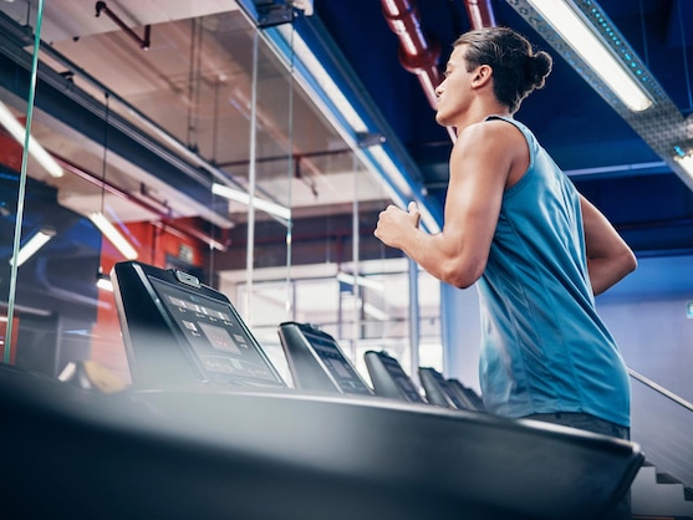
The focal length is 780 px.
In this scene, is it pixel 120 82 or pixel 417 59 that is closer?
pixel 417 59

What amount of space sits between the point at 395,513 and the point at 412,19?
485cm

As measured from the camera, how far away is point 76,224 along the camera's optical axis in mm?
6170

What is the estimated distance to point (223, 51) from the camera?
239 inches

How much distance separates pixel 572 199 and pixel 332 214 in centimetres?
919

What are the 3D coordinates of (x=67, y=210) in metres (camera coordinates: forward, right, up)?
(6.11, -2.18, 0.38)

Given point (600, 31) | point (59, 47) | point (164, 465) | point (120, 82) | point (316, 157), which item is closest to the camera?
point (164, 465)

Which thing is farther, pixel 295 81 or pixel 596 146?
pixel 596 146

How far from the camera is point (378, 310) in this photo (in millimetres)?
8695

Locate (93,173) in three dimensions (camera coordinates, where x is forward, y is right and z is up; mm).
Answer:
(6607, -2138, 732)

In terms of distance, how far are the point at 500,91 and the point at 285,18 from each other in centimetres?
349

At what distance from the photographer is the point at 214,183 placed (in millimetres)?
8071

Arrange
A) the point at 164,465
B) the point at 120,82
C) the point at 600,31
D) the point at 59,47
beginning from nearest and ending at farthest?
the point at 164,465 → the point at 600,31 → the point at 59,47 → the point at 120,82

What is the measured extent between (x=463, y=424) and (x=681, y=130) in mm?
4710

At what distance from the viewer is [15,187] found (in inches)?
92.4

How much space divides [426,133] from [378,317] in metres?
2.19

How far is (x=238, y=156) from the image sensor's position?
8220mm

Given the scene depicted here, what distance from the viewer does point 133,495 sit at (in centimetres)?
50

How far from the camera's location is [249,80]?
21.6 ft

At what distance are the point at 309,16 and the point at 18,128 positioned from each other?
2.85m

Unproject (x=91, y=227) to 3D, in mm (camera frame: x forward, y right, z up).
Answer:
(6572, -2147, 278)

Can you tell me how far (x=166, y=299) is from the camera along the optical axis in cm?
115
